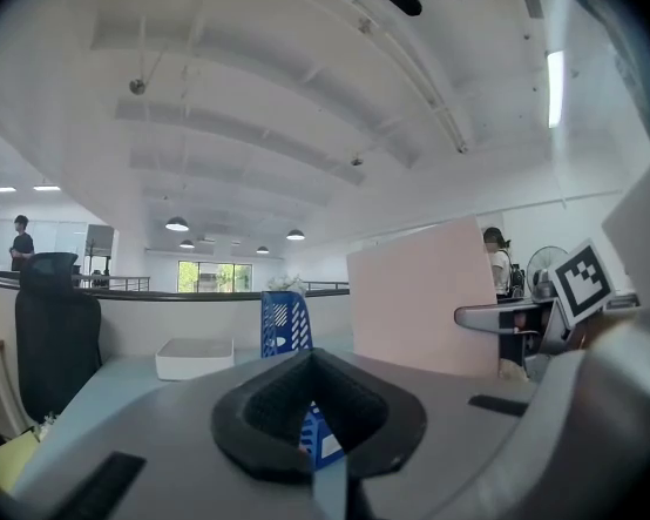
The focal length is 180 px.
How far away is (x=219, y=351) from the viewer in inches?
20.00

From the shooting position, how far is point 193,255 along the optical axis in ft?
17.63

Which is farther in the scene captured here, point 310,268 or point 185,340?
point 310,268

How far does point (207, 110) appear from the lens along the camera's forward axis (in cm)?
199.6

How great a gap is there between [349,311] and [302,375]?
1.12 meters

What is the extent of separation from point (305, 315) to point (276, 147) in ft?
11.87

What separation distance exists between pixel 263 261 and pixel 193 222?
2.88 metres

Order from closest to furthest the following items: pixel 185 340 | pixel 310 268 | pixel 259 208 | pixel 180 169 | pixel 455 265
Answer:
pixel 455 265, pixel 185 340, pixel 180 169, pixel 259 208, pixel 310 268

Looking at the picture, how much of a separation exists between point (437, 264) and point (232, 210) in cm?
545.3

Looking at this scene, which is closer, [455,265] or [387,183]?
[455,265]

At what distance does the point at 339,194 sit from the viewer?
4.95m

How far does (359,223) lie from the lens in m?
4.48

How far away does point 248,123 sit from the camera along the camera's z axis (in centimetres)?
246.4

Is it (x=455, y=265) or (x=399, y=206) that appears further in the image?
(x=399, y=206)

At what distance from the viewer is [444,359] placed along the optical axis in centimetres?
20.0

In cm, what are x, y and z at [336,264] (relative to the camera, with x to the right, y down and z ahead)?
(33.2, 14.1, 523.5)

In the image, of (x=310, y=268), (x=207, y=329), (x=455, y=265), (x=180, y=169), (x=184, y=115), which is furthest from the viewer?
(x=310, y=268)

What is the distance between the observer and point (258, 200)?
15.619 ft

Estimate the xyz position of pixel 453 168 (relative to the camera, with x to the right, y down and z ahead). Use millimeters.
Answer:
(2451, -1703, 2772)

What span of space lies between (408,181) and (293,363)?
4.23 m

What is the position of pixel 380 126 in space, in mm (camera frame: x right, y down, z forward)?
(985, -2260, 2549)

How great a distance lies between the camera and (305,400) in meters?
0.09

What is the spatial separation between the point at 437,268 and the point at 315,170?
4244 millimetres
